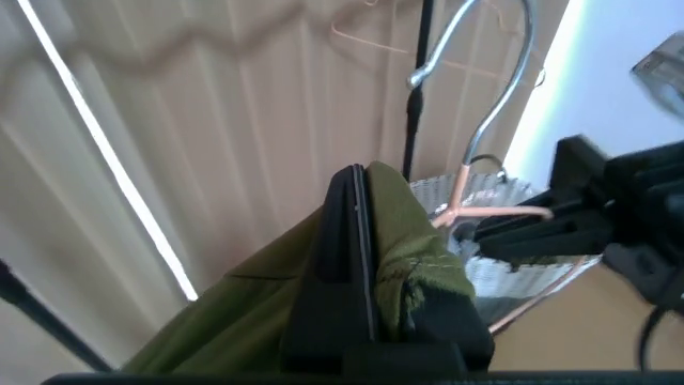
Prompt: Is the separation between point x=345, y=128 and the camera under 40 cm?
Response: No.

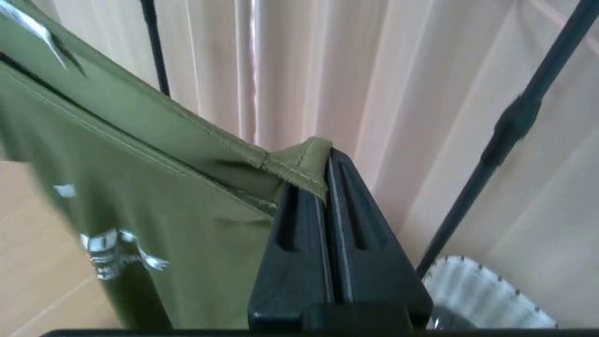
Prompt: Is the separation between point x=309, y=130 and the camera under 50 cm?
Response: No.

